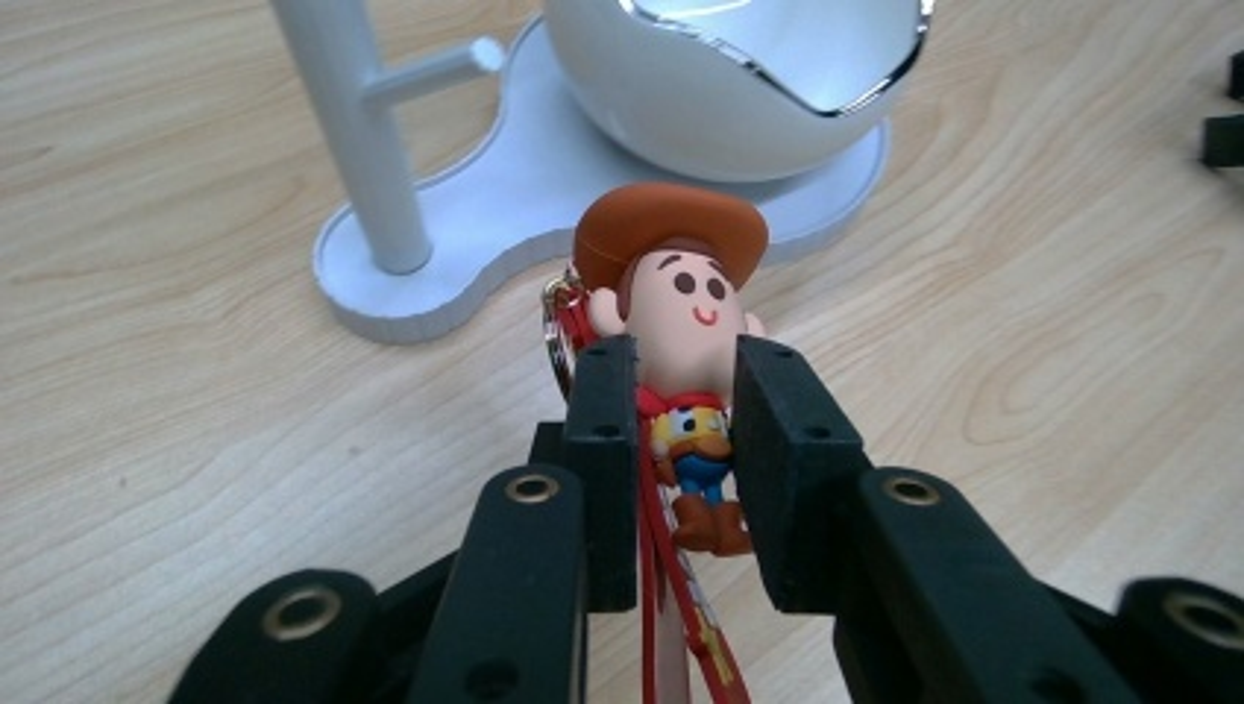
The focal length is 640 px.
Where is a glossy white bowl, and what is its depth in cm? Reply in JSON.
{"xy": [737, 86], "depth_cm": 18.0}
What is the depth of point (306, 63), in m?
0.149
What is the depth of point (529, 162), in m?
0.248
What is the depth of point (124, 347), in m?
0.208
